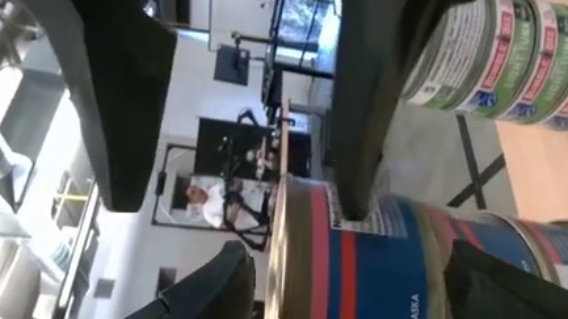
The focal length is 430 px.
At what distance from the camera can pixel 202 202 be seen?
4.209 metres

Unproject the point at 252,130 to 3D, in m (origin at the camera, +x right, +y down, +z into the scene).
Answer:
(-0.309, -0.282, 4.330)

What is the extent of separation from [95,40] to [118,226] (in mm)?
4336

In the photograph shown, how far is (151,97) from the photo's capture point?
5.87 inches

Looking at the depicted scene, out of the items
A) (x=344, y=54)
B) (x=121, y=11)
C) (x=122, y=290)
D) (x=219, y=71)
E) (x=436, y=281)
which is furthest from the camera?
(x=219, y=71)

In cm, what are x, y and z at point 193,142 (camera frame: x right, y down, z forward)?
(-92.9, -16.8, 448.6)

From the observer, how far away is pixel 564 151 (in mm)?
343

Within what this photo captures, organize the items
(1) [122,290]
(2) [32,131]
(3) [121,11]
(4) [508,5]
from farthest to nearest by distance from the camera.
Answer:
(1) [122,290], (2) [32,131], (4) [508,5], (3) [121,11]

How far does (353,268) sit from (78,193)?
4.081m

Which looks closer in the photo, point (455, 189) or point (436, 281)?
point (436, 281)

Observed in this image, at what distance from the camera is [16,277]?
3526 millimetres

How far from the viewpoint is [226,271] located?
8.7 centimetres

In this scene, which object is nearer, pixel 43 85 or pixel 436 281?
pixel 436 281

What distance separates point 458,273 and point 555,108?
0.240 meters

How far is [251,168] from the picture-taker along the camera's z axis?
4269mm

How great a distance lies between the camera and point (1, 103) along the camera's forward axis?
3153 mm

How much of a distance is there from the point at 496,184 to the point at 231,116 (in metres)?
3.033

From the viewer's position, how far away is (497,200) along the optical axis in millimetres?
2082

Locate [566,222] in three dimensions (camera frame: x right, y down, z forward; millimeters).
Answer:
(119, 26, 170)

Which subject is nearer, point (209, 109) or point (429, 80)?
point (429, 80)

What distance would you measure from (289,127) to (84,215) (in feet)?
6.659

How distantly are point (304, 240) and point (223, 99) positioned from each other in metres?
4.616

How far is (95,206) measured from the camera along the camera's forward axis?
3.791m
